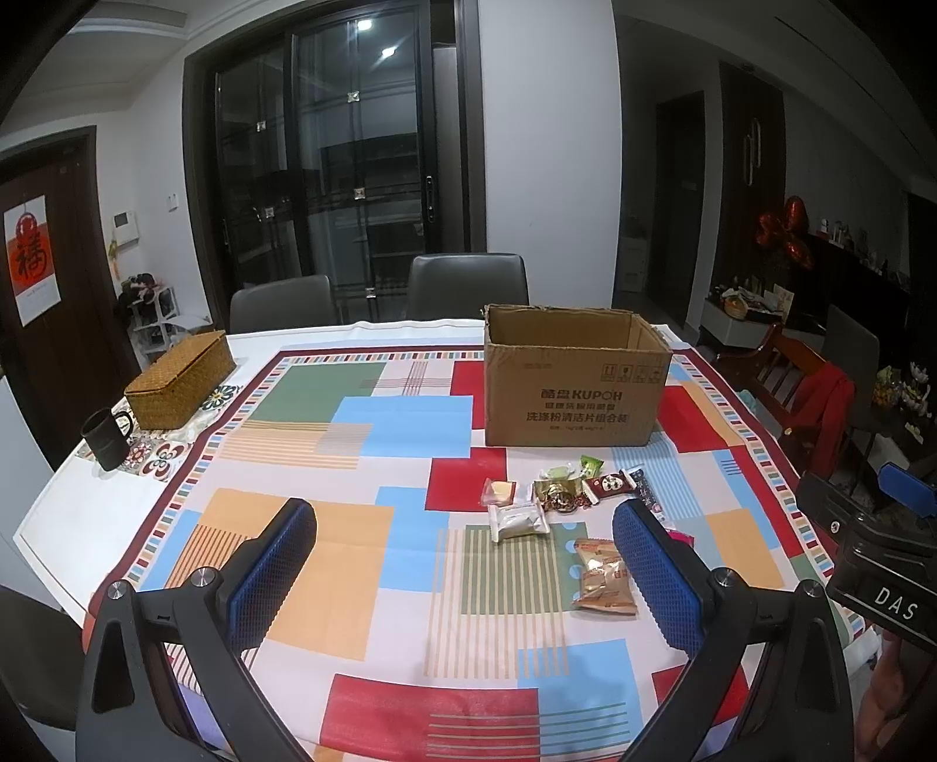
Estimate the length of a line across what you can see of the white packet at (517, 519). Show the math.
True size ≈ 5.7 cm
Edge pixels: (489, 524), (544, 516)
Size in the image = sqrt((544 - 489)^2 + (524 - 516)^2) = 56 px
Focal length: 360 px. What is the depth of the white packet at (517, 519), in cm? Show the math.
Depth = focal length * true size / size in the image = 360 * 5.7 / 56 = 36.6 cm
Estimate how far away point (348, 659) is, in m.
0.243
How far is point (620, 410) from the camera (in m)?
0.422
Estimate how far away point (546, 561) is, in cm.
32.9
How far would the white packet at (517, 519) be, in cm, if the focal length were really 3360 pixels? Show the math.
Depth = focal length * true size / size in the image = 3360 * 5.7 / 56 = 342.0 cm
